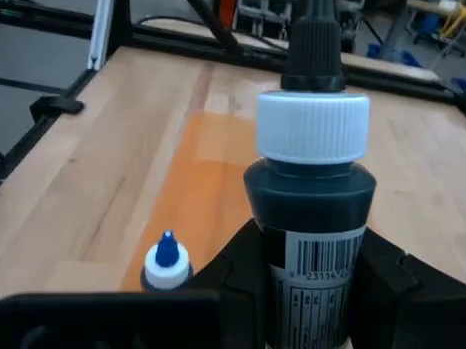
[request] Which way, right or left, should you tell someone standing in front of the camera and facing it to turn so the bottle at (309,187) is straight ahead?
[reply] Left.
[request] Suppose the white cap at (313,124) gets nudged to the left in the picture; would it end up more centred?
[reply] Yes.
